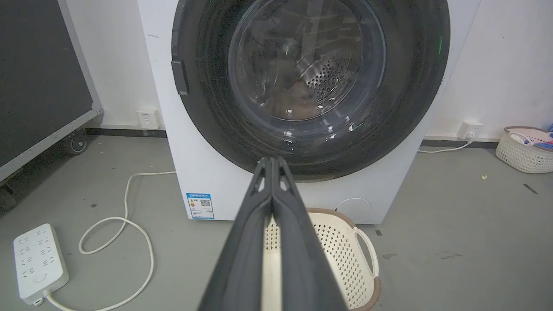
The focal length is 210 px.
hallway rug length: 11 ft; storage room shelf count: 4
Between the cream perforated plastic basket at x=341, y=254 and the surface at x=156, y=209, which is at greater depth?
surface at x=156, y=209

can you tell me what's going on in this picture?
a dark gripper points toward a white front-loading washing machine on a grey floor, with a cream perforated basket in front of it, another basket off to the right and a white power strip on the left.

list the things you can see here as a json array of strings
["washing machine", "cream perforated basket in front of the machine", "basket on the right", "white power strip", "white cables", "wall sockets", "dark panel on wheels", "gripper"]

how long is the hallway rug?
the hallway rug is 11 ft long.

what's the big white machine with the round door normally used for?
it's normally used for washing clothes.

